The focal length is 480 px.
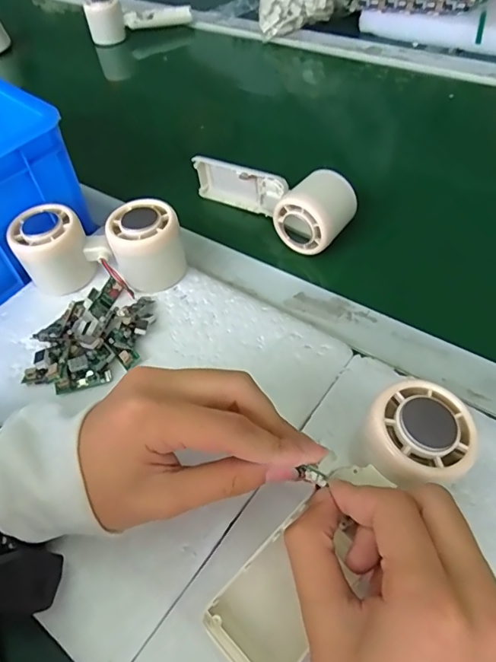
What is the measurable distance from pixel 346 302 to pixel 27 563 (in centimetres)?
28.1

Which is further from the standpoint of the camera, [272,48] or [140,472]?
[272,48]

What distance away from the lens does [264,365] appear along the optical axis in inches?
13.74

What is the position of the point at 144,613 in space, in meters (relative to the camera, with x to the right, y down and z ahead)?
(-0.056, 0.153, 0.261)

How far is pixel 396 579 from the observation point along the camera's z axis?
0.173 metres

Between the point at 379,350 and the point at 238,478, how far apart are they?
0.567 feet

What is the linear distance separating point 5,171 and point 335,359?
0.936 ft

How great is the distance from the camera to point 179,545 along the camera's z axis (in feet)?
0.915

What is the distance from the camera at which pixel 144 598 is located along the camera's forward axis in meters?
0.264

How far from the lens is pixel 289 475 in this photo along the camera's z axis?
0.793ft

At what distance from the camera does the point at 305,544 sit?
20.7cm

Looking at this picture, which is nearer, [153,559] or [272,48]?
[153,559]

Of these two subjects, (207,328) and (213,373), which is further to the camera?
(207,328)

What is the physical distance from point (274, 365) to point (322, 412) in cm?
4.9

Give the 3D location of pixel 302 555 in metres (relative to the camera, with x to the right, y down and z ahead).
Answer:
(0.023, 0.095, 0.205)

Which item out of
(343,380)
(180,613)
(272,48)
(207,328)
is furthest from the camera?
(272,48)

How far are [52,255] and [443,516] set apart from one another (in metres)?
0.322

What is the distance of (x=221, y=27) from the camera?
771mm

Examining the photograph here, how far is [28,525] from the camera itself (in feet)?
0.800

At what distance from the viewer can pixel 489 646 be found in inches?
6.48

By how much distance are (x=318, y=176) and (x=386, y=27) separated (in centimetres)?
40.0

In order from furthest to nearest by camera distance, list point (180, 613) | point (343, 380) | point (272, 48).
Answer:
point (272, 48)
point (343, 380)
point (180, 613)

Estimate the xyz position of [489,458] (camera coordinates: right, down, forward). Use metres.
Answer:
(0.146, 0.077, 0.291)
